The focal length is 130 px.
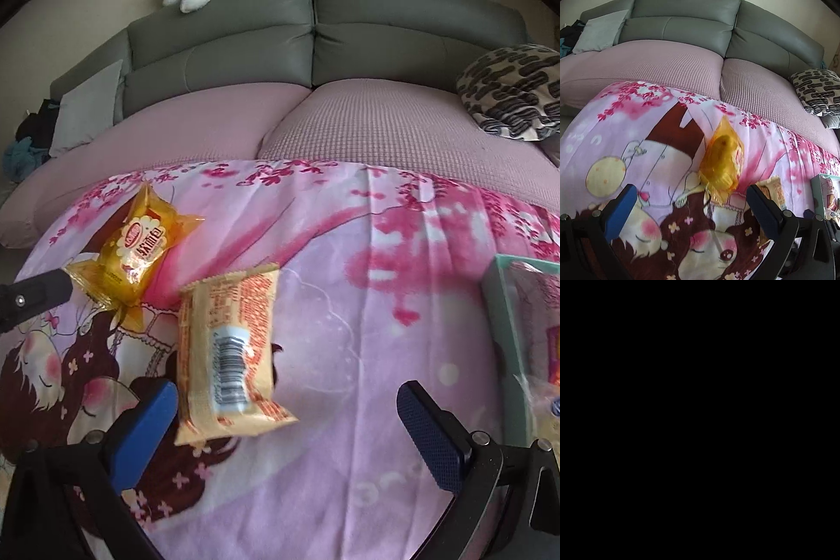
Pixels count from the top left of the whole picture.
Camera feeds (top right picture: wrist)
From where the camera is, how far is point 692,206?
0.16 m

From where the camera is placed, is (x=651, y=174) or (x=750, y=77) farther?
(x=750, y=77)

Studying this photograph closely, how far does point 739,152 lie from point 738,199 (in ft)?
0.24

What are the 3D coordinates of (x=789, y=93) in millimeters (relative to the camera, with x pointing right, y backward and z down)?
(401, -469, -213)

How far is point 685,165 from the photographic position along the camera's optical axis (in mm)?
183

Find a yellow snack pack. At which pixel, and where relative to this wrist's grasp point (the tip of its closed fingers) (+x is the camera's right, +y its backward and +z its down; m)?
(723, 159), offset (0.037, -0.028, -0.020)

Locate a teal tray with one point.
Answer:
(816, 187)

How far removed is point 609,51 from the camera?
448mm

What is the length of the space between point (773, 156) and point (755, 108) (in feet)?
0.57

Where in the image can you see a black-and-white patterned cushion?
(827,93)

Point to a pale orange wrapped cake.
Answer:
[773, 189]

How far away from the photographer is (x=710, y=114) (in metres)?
0.27

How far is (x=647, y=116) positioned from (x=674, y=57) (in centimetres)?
37.4

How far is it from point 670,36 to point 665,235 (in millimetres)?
919

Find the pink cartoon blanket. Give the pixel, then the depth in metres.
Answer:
(653, 151), 0.183 metres

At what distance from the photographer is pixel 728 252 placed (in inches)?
5.05

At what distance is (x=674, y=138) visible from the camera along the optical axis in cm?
20.6

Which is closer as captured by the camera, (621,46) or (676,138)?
(676,138)

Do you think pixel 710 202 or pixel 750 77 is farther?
pixel 750 77

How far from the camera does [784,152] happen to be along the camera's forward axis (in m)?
0.26

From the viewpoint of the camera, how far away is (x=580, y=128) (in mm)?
171

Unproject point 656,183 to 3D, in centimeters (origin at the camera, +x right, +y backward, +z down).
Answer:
(-5.6, -15.8, 5.6)
